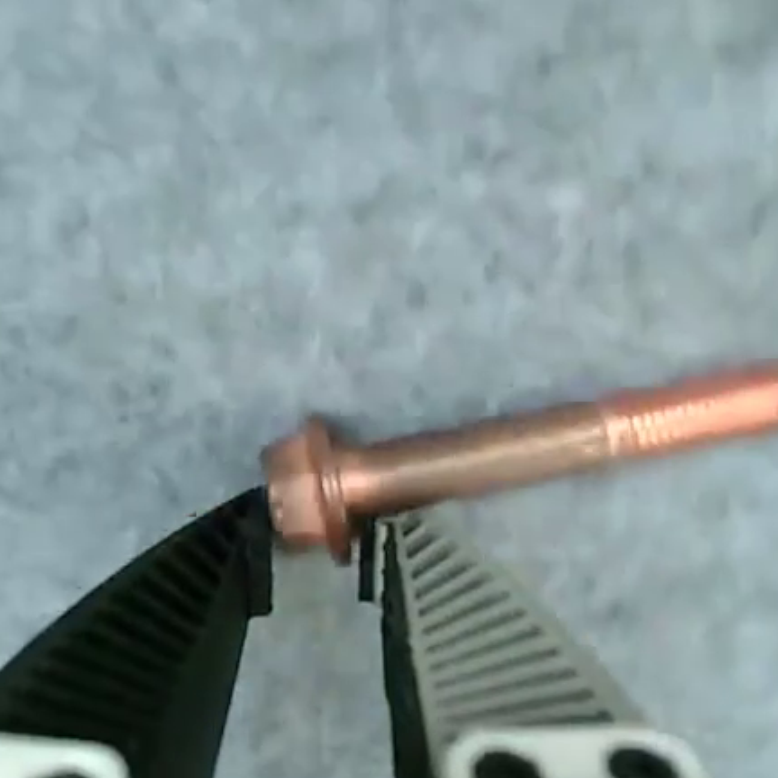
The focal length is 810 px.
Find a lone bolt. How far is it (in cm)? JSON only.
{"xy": [528, 443], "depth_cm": 11.5}
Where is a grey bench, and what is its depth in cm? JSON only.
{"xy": [6, 171], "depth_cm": 9.6}
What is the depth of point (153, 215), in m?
0.100
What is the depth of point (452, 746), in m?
0.076
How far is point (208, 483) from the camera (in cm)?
12.1
